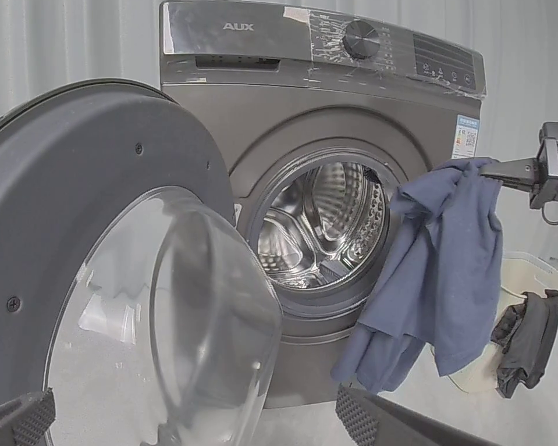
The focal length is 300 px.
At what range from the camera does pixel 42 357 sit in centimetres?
11.9

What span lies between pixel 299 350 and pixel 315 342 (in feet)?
0.124

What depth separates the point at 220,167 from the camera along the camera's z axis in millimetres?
351

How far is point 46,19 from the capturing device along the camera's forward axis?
2.088 ft

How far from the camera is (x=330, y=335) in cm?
64.0

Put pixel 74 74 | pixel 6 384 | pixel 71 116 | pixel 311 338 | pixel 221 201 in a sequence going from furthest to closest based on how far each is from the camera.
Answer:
pixel 74 74
pixel 311 338
pixel 221 201
pixel 71 116
pixel 6 384

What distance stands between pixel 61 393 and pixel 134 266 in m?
0.093

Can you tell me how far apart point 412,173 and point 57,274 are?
1.910 feet

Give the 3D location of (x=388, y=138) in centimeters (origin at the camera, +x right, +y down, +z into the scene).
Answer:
(19.5, -14.6, 52.6)

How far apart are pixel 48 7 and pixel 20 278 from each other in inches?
40.73

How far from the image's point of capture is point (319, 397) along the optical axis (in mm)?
715

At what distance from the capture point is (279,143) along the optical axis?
1.563ft

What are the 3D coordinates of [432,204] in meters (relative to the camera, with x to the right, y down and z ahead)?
(0.196, -0.024, 0.383)

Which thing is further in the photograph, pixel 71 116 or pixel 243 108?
pixel 243 108

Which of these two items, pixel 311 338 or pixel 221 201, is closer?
pixel 221 201

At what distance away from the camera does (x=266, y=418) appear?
2.203 feet

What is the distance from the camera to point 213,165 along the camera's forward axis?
0.330 metres

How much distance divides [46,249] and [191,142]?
17.5 cm

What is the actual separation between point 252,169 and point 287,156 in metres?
0.059

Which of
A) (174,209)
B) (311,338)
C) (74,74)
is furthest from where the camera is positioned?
(74,74)

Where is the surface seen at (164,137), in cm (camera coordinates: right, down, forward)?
(-8.6, -6.8, 21.8)

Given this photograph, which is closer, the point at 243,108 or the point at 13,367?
the point at 13,367

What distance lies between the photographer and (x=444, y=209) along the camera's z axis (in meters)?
0.388
